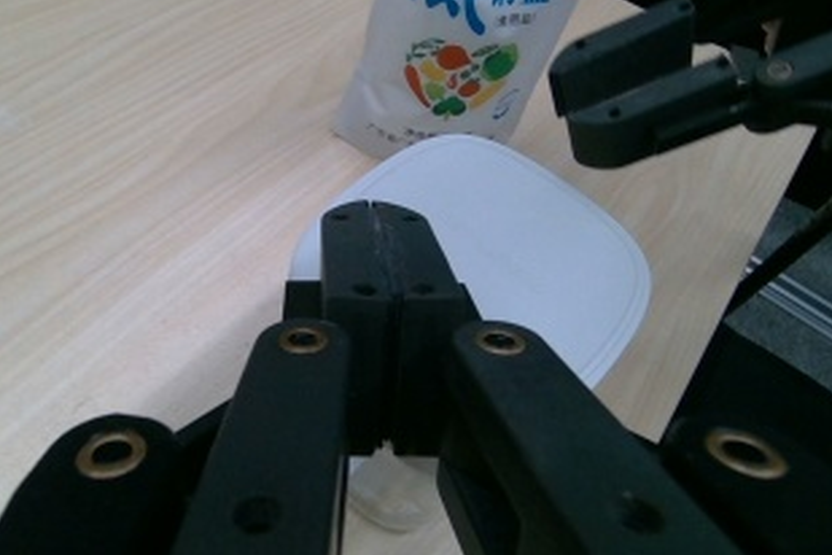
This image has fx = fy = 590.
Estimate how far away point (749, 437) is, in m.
0.06
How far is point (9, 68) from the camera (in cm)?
33.2
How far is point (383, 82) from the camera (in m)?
0.29
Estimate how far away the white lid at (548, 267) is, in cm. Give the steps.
Actual size ≈ 7.3 cm
Endpoints: (395, 156), (633, 328)
Apparent size = √((633 - 395)² + (328 - 156)²) = 294 px
Distance = focal length × actual size / apparent size = 590 × 7.3 / 294 = 14.6 cm
